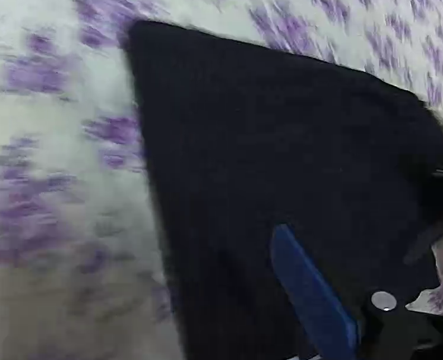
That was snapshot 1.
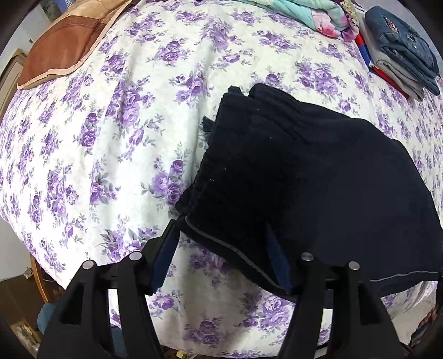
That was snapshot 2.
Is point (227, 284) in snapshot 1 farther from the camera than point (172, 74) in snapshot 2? Yes.
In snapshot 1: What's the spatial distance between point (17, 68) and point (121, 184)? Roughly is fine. 10 cm.
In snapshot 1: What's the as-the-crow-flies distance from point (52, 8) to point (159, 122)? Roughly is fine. 12 cm.
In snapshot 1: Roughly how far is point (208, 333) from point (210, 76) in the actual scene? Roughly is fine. 17 cm.
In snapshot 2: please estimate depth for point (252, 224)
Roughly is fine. 12 cm.
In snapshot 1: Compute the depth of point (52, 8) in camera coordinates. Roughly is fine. 22 cm.
